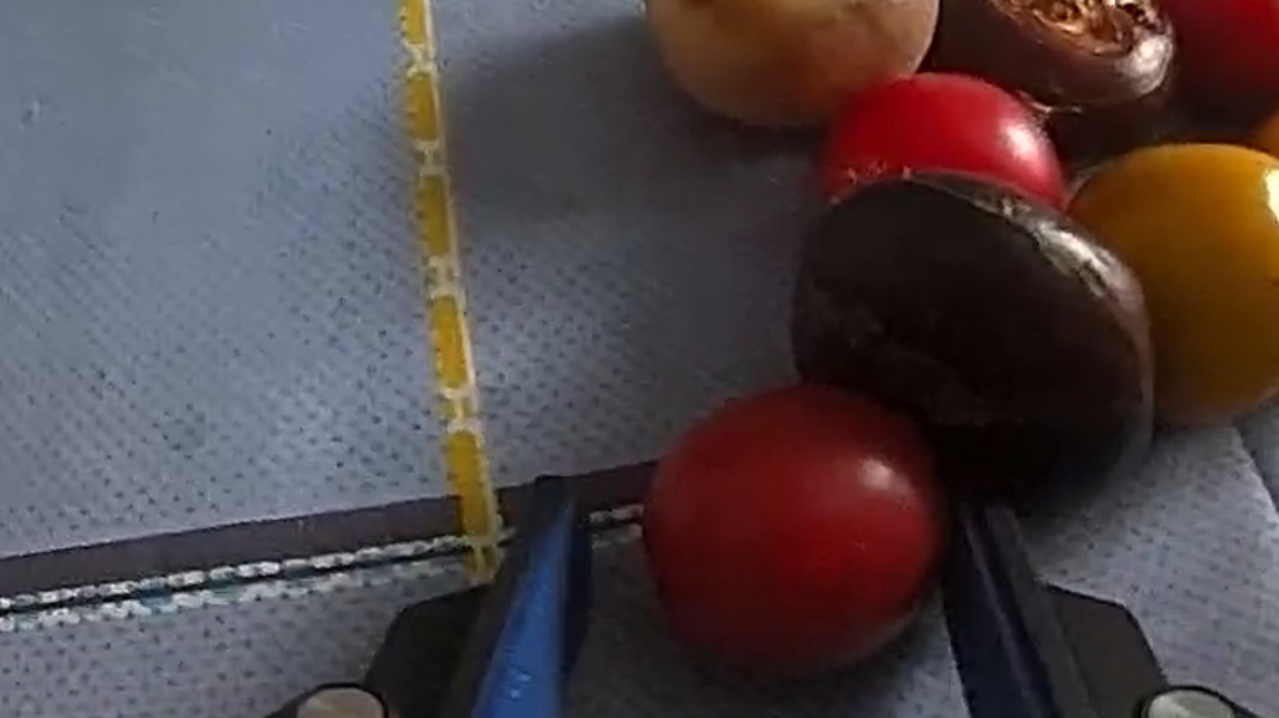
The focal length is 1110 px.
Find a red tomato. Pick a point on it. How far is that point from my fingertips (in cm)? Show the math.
Where the fingertips would meet: pixel (760, 526), depth ~ 13.1 cm
Red tomato: pixel (792, 529), depth ~ 10.4 cm
Forward = object depth - fingertip depth = 10.4 - 13.1 = -2.7 cm
Right of the fingertips ~ 0.3 cm
Down from the fingertips ~ -0.7 cm
Distance = sqrt(forward**2 + right**2 + down**2) = sqrt((-2.7)**2 + 0.3**2 + (-0.7)**2) = 2.8 cm
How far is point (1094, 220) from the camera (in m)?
0.131
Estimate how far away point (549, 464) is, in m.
0.133
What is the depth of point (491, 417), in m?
0.136
